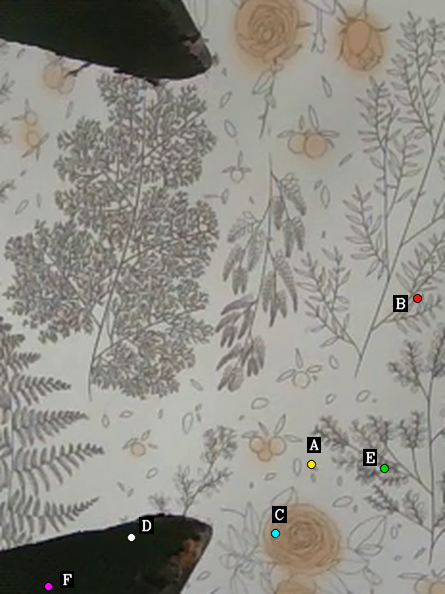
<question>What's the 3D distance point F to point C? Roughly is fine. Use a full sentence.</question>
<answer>Point F and point C are 28 cm apart.</answer>
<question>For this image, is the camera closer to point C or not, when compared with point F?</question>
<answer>nope</answer>
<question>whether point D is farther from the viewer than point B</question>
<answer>nope</answer>
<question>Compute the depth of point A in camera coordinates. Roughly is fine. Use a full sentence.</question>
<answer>The camera is separated from point A by 36 cm.</answer>
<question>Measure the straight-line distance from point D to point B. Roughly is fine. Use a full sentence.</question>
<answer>distance from point D to point B is roughly 21 cm</answer>
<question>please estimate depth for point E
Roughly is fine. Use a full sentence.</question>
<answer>The depth of point E is 35 cm.</answer>
